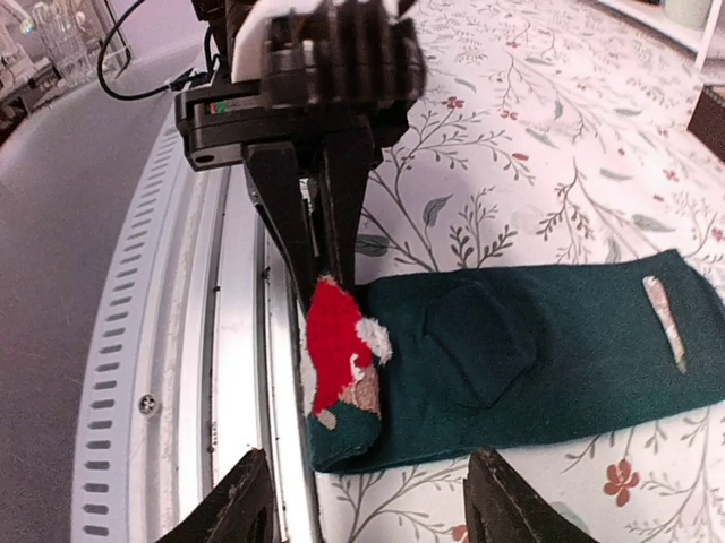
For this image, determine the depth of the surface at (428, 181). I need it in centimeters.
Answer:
About 23.0 centimeters.
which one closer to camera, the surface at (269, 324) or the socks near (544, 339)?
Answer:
The socks near (544, 339).
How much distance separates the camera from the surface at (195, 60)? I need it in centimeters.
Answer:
About 44.4 centimeters.
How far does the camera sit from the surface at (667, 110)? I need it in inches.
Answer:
About 10.3 inches.
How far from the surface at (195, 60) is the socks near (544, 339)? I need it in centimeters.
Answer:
About 53.2 centimeters.
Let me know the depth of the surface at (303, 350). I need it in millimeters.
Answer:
About 174 millimeters.
